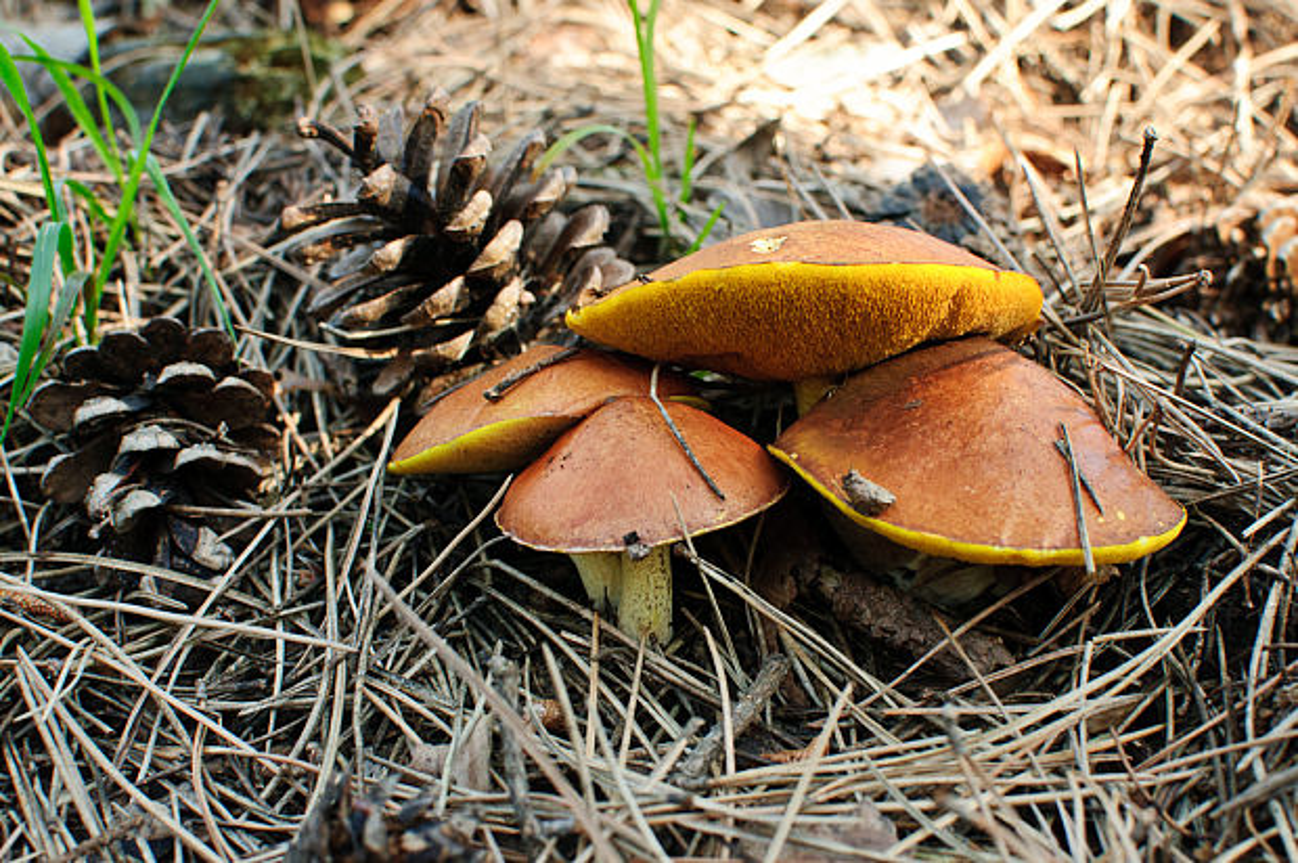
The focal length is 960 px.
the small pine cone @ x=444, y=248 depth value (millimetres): 201
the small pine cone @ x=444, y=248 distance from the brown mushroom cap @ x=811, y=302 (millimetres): 86
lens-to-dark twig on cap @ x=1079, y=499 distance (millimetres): 146
